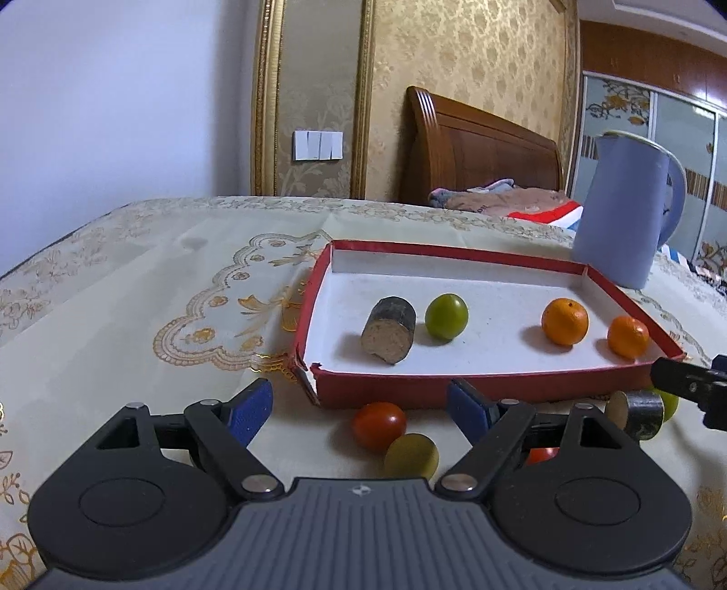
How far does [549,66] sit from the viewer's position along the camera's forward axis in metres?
1.81

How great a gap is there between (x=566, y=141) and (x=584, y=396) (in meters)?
3.12

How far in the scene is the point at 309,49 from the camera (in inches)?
30.56

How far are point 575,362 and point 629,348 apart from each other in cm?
6.3

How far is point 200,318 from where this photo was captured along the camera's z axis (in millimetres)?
260

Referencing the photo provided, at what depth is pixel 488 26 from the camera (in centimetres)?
125.1

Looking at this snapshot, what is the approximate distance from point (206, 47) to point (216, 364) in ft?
3.00

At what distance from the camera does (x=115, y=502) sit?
0.04 m

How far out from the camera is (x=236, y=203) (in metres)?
0.61

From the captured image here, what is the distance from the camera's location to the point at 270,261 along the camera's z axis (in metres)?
0.37

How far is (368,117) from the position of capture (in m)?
1.01

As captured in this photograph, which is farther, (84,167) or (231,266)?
(84,167)

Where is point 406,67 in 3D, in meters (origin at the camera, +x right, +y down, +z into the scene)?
(0.179, -0.905, 1.076)

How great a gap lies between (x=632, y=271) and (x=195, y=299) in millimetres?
574

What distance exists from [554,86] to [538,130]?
0.53 m

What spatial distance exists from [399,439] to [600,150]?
516 mm

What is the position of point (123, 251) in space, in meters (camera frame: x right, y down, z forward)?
(-0.317, -0.068, 0.372)

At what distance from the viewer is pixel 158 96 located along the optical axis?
2.097 feet

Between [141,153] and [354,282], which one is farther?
[141,153]

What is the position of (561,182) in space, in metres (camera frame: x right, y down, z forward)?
(1.614, -0.964, 2.263)

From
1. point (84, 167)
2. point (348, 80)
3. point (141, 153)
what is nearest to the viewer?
point (84, 167)

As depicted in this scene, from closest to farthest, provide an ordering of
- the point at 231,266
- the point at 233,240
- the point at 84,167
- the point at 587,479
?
the point at 587,479, the point at 231,266, the point at 233,240, the point at 84,167

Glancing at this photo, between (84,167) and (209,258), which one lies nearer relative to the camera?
(209,258)
